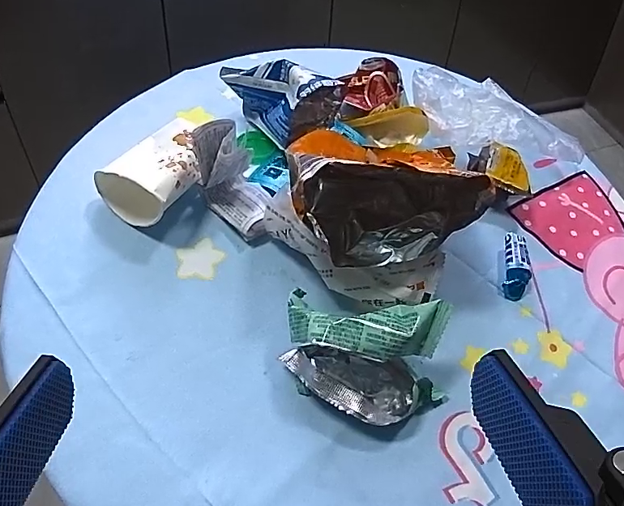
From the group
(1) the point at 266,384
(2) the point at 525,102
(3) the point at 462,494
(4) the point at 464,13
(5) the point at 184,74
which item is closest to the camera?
(3) the point at 462,494

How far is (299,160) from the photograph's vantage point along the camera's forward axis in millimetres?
287

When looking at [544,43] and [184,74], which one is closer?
[184,74]

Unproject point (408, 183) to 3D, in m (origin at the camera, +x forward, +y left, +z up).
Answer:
(0.275, -0.054, 0.039)

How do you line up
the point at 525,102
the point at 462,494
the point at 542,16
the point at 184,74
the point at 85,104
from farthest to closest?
the point at 525,102 → the point at 542,16 → the point at 85,104 → the point at 184,74 → the point at 462,494

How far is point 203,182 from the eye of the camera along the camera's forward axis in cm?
37.7

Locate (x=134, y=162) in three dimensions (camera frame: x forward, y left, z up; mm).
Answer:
(354, 134, 68)

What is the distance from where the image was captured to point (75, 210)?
382mm

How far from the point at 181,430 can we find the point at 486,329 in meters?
0.218

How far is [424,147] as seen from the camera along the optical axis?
45.5 centimetres

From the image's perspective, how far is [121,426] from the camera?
277 millimetres

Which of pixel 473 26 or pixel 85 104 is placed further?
pixel 473 26

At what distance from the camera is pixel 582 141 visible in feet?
4.664

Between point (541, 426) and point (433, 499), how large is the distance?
214 millimetres

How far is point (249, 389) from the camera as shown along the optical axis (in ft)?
0.993

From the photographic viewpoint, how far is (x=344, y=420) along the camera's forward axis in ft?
0.966

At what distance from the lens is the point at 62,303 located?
0.326 m

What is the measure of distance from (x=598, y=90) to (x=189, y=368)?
1.680 metres

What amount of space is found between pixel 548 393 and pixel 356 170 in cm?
20.4

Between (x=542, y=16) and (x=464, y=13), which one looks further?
(x=542, y=16)

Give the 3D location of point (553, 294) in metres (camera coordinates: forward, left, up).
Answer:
(0.361, -0.191, -0.034)

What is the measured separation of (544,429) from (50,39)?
0.930 meters

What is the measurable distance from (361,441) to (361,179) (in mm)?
155
